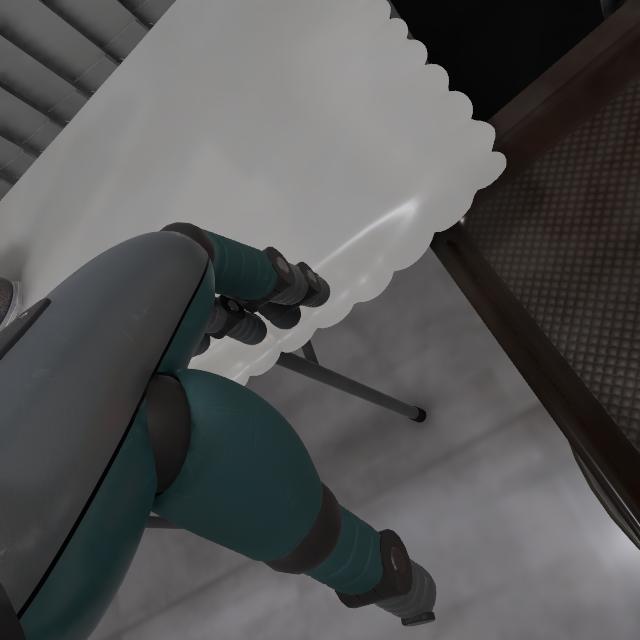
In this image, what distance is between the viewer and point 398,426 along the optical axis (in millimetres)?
1154

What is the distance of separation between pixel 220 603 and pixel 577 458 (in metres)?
1.183

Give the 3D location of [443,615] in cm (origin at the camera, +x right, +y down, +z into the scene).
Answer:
(22.7, 54.3, 97.7)

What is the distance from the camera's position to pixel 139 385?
93 mm

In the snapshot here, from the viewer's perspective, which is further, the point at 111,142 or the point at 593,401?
the point at 111,142

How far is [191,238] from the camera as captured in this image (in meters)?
0.138

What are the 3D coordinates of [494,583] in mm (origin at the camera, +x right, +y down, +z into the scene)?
(310, 468, 945)

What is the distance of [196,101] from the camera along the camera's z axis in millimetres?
635

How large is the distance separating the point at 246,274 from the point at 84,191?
2.215ft

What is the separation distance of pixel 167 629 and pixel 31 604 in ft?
5.000

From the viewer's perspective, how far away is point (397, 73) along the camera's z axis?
1.477 feet

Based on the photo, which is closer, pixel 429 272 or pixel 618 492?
pixel 618 492

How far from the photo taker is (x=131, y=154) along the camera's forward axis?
690 millimetres

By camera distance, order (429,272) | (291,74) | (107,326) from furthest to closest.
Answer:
(429,272)
(291,74)
(107,326)

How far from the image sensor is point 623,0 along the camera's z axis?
1.168 m

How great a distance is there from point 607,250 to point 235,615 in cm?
121.2

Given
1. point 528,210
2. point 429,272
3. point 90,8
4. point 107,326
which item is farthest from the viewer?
point 429,272

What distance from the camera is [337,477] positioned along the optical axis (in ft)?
3.941

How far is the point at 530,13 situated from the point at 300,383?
0.913 meters

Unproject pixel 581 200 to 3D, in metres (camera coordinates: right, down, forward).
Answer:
(0.190, -0.087, 0.385)

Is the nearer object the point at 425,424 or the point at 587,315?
the point at 587,315

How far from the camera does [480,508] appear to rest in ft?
3.281

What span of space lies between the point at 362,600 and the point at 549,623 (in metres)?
0.927
